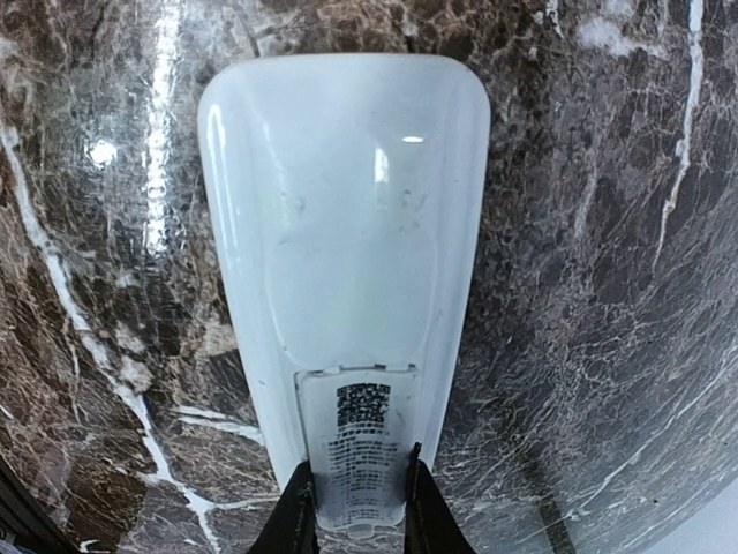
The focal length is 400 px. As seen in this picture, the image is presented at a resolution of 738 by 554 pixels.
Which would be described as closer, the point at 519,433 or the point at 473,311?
the point at 473,311

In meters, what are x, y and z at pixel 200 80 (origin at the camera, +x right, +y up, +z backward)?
(-0.030, 0.037, -0.064)

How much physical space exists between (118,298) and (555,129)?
111 millimetres

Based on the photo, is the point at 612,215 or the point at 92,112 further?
the point at 612,215

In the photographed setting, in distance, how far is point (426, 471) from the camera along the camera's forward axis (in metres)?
0.083

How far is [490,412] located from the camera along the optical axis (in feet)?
0.403

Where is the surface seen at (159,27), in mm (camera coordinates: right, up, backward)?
(-37, 47, -58)

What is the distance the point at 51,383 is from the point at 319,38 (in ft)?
0.431

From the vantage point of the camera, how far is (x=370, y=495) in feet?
0.304

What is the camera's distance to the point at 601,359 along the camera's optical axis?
0.116m

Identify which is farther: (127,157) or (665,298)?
(665,298)

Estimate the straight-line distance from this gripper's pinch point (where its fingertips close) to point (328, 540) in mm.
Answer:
116

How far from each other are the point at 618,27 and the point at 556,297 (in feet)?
0.233

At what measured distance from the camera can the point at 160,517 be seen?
155 mm

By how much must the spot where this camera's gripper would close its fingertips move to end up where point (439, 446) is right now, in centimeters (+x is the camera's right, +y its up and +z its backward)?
(2.9, -0.8, -3.7)

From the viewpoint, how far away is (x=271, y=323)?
0.070 m

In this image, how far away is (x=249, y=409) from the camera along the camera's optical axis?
0.366 feet

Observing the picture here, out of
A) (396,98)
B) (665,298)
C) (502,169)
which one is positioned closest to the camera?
(396,98)

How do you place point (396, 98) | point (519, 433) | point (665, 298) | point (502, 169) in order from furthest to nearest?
point (519, 433)
point (665, 298)
point (502, 169)
point (396, 98)

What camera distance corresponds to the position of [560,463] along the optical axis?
0.152m

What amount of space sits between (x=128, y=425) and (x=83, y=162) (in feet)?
0.297

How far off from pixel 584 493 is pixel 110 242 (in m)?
0.252

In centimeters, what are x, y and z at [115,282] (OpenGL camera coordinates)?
(-6.0, -0.1, -8.5)

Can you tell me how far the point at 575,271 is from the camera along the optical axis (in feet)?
0.311

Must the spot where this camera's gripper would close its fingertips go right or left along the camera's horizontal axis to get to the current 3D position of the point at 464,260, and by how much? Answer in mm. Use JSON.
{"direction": "right", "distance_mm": 19}

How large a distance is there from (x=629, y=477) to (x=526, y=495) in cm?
8.4

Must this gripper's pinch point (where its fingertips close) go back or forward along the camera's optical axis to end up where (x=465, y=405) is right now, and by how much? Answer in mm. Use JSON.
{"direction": "forward", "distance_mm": 25}
